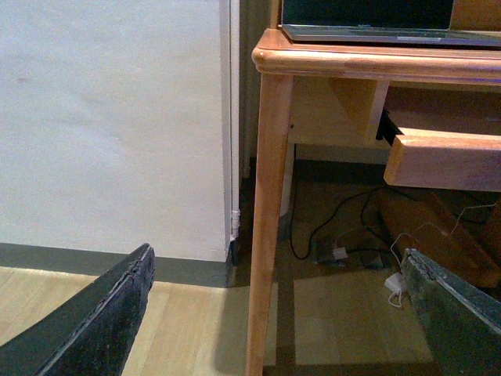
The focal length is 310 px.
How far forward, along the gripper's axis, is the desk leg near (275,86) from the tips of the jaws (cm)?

30.3

